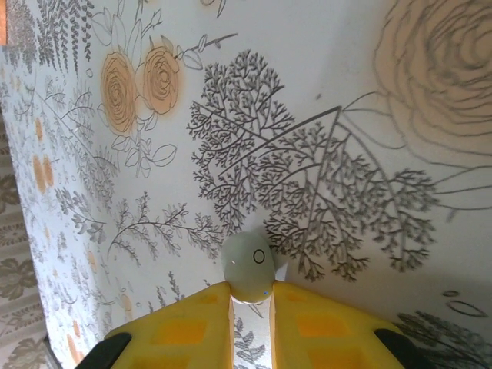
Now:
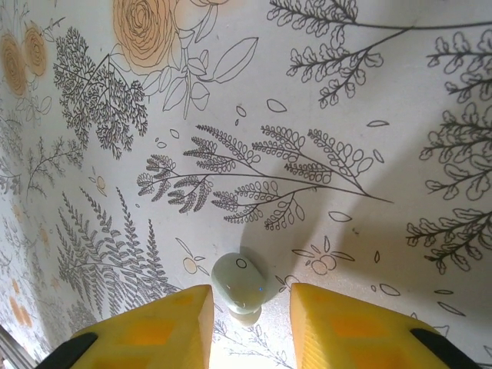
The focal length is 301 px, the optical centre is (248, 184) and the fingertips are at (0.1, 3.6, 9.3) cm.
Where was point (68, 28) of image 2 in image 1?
[239, 52]
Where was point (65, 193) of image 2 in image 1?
[175, 275]
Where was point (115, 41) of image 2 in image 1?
[370, 87]
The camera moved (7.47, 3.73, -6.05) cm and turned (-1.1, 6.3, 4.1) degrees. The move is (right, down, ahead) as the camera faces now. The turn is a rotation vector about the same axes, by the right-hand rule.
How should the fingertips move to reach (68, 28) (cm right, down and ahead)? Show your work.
Match in image 1: (239, 52)
Lens distortion: small
With the camera's turn undone = (239, 52) rotated by (1.1, -6.3, -4.1) degrees = (196, 46)
Shift in x = 196 - 68 = 128 px
Pixels from centre = 196 - 248 = -52 px
Depth = (focal length · move right - pixels from centre · move ahead) / shift = (301 · 7.47 - (-52) · (-6.05)) / 128 = (2248.47 - 314.6) / 128 = 1933.87 / 128 = 15.1 cm
Right of the camera ≈ -9.1 cm
Down from the camera ≈ -7.9 cm
Offset = (right, down, depth) - fingertips = (-9.1, -7.9, 15.1) - (0.1, 3.6, 9.3) = (-9.2, -11.5, 5.8) cm
Would closing now pinch that exact spot? no
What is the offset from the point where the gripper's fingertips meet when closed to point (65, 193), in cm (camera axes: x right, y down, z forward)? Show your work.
Match in image 1: (175, 275)
Lens distortion: small
With the camera's turn undone = (175, 275) rotated by (1.1, -6.3, -4.1) degrees = (146, 278)
Shift in y = 278 - 193 = 85 px
Pixels from centre = 278 - 184 = 94 px
Depth = (focal length · move down - pixels from centre · move ahead) / shift = (301 · 3.73 - 94 · (-6.05)) / 85 = (1122.73 - (-568.7)) / 85 = 1691.43 / 85 = 19.9 cm
Right of the camera = (x - centre x) · depth / focal length = (65 - 248) · 19.9 / 301 = -12.1 cm
Down from the camera = (y - centre y) · depth / focal length = (193 - 184) · 19.9 / 301 = 0.6 cm
Offset = (right, down, depth) - fingertips = (-12.1, 0.6, 19.9) - (0.1, 3.6, 9.3) = (-12.2, -3.0, 10.6) cm
Would closing now pinch that exact spot? no
